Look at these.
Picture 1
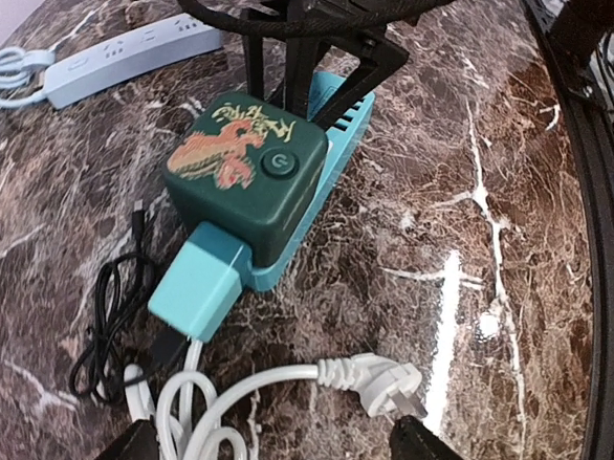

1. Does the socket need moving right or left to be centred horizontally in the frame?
right
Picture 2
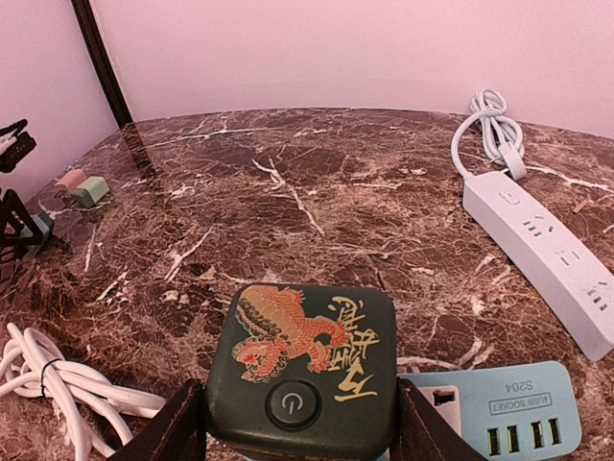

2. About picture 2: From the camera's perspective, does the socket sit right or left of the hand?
right
